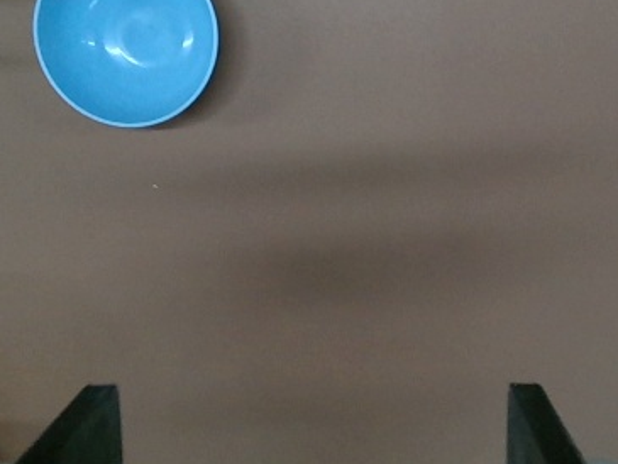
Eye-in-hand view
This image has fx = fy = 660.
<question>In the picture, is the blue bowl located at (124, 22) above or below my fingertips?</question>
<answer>above</answer>
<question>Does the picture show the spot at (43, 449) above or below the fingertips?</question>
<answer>below</answer>
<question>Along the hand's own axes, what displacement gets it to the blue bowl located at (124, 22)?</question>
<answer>left 17.2 centimeters, then up 13.0 centimeters, then forward 35.9 centimeters</answer>
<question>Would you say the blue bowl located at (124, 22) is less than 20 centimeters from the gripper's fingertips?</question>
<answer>no</answer>
